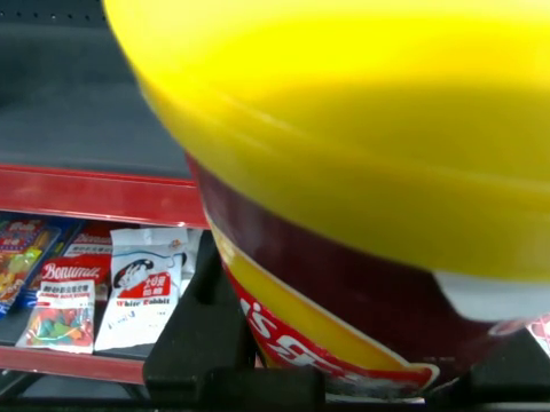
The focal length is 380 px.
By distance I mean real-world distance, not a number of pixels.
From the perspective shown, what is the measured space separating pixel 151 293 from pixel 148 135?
0.393m

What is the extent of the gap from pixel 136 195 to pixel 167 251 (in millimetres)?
416

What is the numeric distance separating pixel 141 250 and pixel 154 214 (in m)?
0.426

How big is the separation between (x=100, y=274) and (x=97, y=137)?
41.4 centimetres

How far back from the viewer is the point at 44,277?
0.692 metres

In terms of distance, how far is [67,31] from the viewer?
1.733ft

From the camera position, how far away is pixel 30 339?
2.125ft

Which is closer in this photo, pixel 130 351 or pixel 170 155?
pixel 170 155

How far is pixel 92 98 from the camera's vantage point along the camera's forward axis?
39.3 centimetres

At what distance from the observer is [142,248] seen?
0.707 m

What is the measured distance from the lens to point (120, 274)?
679 mm

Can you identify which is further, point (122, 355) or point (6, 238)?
point (6, 238)

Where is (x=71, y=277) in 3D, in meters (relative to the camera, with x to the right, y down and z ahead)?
(-0.356, 0.126, 0.683)

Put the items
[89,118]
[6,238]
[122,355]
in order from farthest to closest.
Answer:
[6,238], [122,355], [89,118]

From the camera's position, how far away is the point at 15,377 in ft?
3.157

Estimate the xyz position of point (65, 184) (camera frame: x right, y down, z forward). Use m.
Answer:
(-0.170, -0.017, 0.317)

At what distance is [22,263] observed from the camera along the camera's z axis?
28.44 inches

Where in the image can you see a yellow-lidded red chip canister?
[311, 298]
